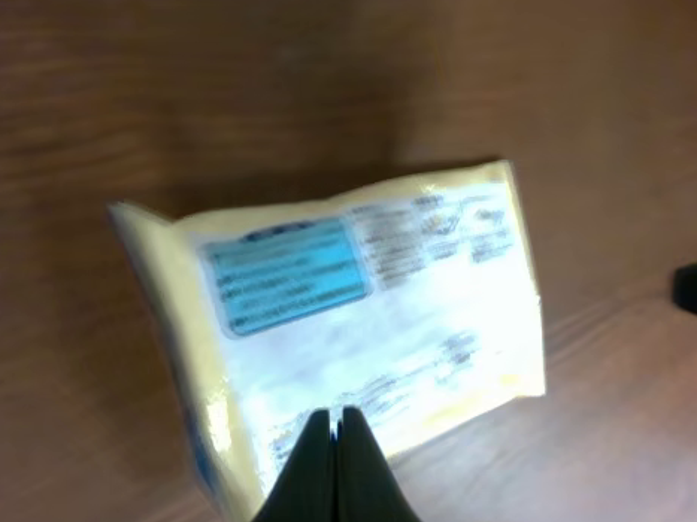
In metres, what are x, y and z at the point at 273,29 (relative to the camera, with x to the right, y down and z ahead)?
(-0.033, -0.101, 0.210)

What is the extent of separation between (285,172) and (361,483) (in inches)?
6.57

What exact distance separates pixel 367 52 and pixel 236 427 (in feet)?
0.59

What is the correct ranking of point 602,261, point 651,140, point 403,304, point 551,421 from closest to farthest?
point 403,304 < point 551,421 < point 602,261 < point 651,140

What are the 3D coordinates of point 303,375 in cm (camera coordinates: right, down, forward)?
(-1.6, 4.2, 17.6)

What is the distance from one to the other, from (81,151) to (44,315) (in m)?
0.06

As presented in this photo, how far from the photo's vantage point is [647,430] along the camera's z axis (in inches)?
15.40

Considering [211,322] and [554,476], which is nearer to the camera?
[211,322]

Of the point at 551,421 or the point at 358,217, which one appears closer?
the point at 358,217

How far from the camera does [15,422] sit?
16.0cm

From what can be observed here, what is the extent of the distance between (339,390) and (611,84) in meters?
0.32

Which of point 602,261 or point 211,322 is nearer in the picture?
point 211,322

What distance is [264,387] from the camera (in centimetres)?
16.7

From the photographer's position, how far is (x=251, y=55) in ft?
0.67

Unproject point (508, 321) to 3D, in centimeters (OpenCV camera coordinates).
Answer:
(8.4, 3.2, 25.6)

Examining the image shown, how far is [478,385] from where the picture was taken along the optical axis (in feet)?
0.79

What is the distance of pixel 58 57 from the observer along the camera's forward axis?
165 mm

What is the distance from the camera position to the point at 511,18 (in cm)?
29.4

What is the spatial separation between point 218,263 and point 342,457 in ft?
0.33

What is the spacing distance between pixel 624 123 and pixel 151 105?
33.9 cm

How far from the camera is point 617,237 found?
362mm

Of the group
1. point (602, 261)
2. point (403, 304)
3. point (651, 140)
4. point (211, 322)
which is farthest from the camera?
point (651, 140)

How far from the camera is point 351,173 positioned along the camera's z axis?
0.762 feet
